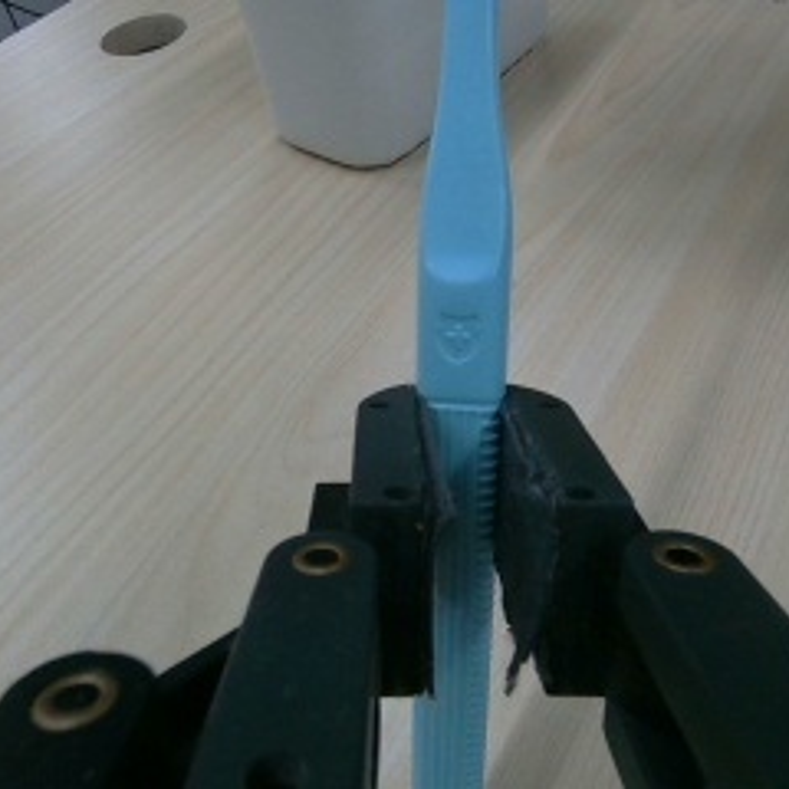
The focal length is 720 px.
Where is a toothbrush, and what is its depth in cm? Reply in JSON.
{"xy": [465, 205], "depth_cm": 8.1}
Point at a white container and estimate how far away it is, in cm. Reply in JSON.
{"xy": [346, 50], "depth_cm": 25.5}
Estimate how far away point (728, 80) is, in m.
0.316
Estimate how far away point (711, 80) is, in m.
0.318
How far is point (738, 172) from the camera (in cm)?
27.6
